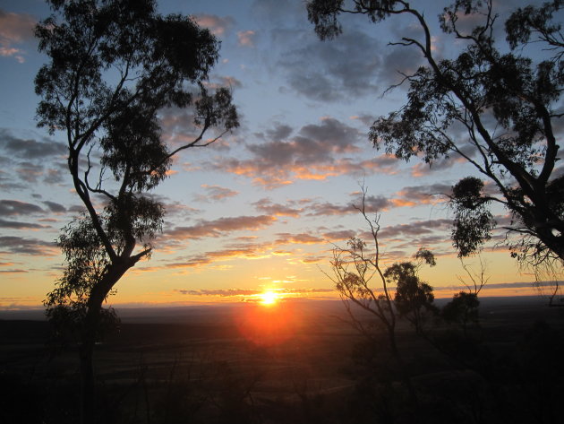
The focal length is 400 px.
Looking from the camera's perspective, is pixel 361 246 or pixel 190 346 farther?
pixel 190 346

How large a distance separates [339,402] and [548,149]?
17.1m

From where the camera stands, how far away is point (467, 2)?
12.0 meters

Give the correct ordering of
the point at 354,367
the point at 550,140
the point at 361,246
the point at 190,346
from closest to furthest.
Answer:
the point at 550,140 < the point at 361,246 < the point at 354,367 < the point at 190,346

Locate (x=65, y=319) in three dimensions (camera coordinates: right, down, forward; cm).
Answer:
(-675, 335, 1234)

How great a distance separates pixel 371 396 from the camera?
1886cm

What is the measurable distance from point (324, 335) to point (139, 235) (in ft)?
216

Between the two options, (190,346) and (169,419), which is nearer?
(169,419)

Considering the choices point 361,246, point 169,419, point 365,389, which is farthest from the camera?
point 365,389

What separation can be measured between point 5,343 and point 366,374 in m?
66.6

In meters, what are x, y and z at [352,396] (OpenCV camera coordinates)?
(3.76, 9.85, 21.12)

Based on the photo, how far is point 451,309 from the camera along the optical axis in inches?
1476

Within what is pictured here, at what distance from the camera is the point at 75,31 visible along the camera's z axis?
545 inches

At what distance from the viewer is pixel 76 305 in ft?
41.5

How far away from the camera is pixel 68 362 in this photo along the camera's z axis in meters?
43.1

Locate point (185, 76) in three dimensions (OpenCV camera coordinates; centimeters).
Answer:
(-387, -544, 1590)

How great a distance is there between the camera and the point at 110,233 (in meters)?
14.4

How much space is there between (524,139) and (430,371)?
27.1 metres

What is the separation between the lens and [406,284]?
36656 mm

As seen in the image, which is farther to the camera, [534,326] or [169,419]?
[534,326]

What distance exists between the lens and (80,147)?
43.0 feet

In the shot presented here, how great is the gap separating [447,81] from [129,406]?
70.8 ft

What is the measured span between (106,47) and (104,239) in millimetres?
7024
